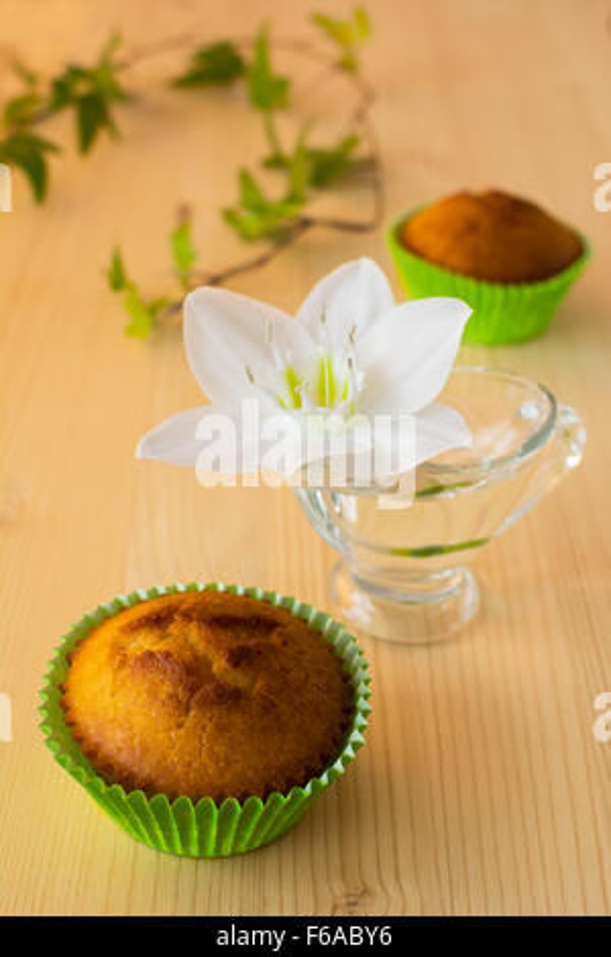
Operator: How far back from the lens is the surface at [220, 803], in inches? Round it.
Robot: 16
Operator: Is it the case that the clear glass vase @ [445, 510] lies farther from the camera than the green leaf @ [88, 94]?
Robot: No.
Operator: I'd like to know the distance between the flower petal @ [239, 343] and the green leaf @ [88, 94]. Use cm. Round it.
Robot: 35
